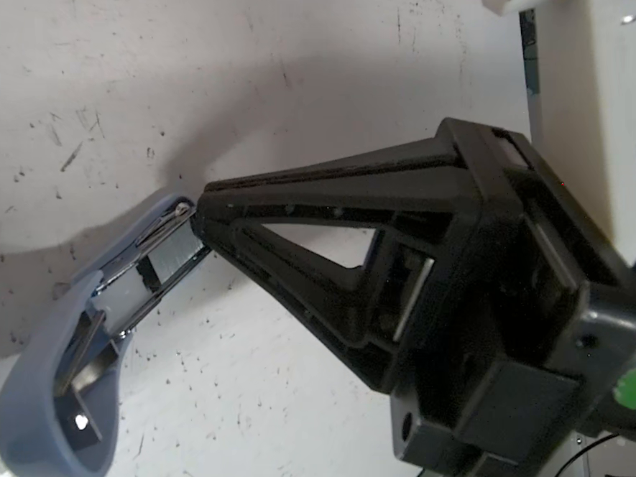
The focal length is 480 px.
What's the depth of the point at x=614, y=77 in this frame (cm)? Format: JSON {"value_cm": 12.6}
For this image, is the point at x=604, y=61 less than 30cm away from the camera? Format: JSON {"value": true}
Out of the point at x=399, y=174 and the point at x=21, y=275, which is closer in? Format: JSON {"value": "point at x=21, y=275"}
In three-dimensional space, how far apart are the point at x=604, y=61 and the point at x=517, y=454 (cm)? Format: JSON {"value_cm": 8.5}
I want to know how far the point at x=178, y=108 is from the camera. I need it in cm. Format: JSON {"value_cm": 17.6}
